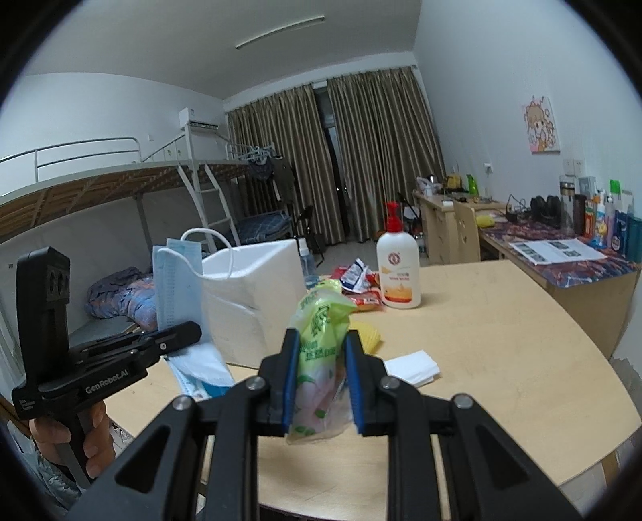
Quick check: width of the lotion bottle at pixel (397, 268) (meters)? ~0.079m.
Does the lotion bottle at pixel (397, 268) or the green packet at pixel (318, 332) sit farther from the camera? The lotion bottle.
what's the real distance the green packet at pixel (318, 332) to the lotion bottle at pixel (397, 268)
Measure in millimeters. ~352mm.
